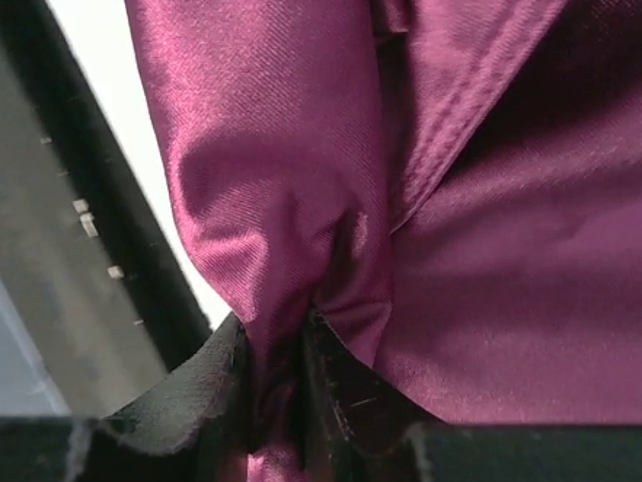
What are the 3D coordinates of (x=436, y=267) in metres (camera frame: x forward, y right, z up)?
(0.132, 0.025, -0.006)

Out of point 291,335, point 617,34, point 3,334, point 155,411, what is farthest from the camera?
point 3,334

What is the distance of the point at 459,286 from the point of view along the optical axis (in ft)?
0.43

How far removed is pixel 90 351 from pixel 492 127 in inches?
8.62

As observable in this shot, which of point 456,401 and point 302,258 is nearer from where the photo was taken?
point 302,258

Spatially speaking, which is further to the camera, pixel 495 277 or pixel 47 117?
pixel 47 117

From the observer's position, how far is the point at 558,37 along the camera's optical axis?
0.342 ft

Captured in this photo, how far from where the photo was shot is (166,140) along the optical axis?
112 mm

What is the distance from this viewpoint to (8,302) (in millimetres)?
306

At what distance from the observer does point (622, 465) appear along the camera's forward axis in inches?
1.34

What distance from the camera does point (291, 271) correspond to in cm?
11.6

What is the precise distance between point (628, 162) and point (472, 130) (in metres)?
0.03

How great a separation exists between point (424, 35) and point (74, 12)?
0.419 ft

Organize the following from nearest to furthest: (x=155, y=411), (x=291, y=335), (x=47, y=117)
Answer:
(x=155, y=411), (x=291, y=335), (x=47, y=117)

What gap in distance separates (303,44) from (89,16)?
109 mm

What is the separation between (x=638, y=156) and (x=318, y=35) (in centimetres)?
6.2

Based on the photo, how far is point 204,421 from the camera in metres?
0.07

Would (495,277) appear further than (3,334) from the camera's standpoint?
No

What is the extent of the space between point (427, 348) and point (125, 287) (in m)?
0.14

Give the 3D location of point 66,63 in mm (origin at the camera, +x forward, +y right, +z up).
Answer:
(210, -96, 67)

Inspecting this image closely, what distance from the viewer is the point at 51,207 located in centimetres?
23.9

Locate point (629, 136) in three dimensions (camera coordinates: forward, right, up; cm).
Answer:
(10.7, 5.5, 1.9)

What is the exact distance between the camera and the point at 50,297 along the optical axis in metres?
0.27
